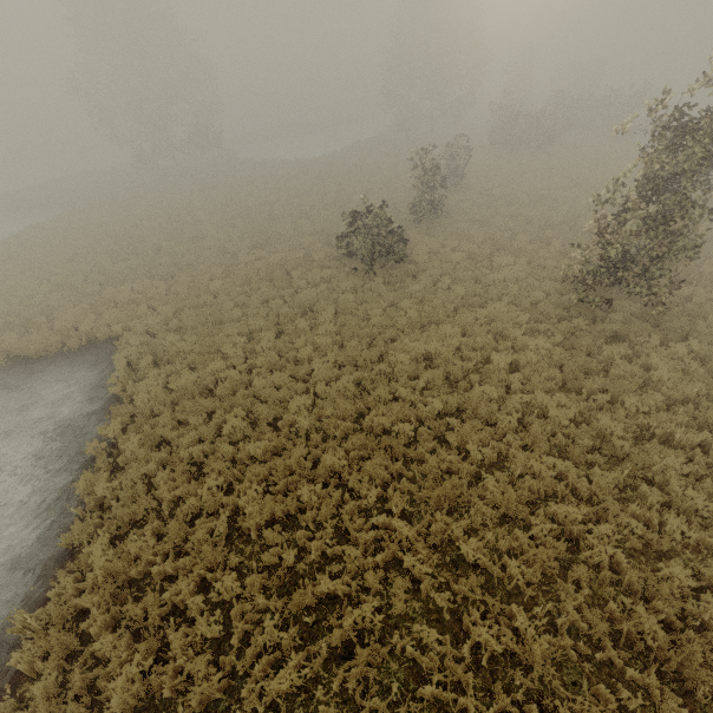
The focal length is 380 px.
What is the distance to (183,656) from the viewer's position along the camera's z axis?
5764 mm

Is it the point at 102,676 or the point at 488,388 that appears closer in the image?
the point at 102,676

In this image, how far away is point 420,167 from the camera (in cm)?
1925

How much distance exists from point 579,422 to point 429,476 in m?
4.16

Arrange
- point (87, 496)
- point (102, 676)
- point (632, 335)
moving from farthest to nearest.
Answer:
point (632, 335) → point (87, 496) → point (102, 676)

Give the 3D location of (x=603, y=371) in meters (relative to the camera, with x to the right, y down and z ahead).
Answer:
(6.97, 0.41, 10.81)

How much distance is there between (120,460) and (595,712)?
10426 millimetres

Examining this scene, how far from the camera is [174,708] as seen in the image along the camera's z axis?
5791 mm

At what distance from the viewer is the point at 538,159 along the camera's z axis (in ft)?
99.4

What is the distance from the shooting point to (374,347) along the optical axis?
41.7 feet

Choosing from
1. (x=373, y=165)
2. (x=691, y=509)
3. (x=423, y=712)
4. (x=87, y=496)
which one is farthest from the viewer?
(x=373, y=165)

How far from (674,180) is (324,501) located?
12.1 meters

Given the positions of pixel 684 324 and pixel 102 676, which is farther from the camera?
pixel 684 324

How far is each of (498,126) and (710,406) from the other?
107 feet

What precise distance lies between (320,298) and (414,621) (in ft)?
37.3

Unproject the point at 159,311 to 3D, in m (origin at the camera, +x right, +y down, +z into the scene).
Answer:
(-8.00, -1.86, 15.19)

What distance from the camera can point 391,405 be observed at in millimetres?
10037

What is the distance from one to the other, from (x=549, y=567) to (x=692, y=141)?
9.95 m

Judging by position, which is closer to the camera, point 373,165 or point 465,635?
point 465,635
